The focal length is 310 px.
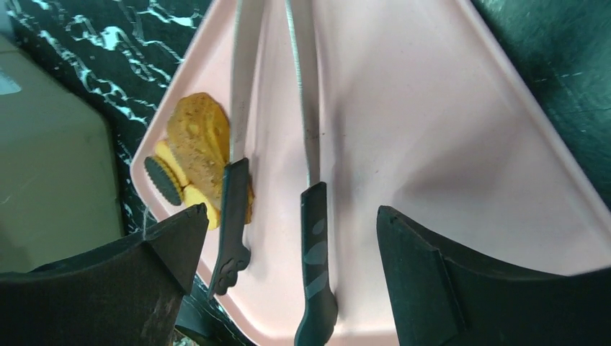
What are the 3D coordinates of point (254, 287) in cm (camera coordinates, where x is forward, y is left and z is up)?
(28.1, 4.6, -10.1)

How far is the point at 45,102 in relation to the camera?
0.904 feet

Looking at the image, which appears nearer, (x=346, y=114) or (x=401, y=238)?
(x=401, y=238)

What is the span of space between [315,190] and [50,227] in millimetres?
286

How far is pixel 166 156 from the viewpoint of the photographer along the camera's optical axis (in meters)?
0.247

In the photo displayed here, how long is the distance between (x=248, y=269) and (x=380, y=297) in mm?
126

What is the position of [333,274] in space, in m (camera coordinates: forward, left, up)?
(0.209, -0.018, -0.066)

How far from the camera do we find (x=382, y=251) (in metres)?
0.135

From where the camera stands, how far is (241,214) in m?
0.218

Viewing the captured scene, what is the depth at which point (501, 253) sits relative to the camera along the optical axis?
5.43 inches

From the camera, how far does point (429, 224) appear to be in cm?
15.1

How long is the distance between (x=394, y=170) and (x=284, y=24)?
88 millimetres

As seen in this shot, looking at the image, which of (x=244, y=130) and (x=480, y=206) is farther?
(x=244, y=130)

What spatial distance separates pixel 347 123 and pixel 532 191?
0.268 ft

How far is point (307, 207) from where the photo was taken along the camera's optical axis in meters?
0.162

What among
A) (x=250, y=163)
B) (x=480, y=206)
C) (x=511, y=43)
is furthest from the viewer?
(x=250, y=163)

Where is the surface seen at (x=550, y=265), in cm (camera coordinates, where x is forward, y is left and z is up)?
(12.8, -10.2, -3.7)

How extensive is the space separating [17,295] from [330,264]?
0.172 meters

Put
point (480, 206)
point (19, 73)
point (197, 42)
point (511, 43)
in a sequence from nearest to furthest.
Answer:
point (511, 43) → point (480, 206) → point (197, 42) → point (19, 73)

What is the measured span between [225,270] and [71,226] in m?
0.198

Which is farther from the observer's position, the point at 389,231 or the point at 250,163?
the point at 250,163

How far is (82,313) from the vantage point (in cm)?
6.6

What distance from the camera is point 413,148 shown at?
0.140 m
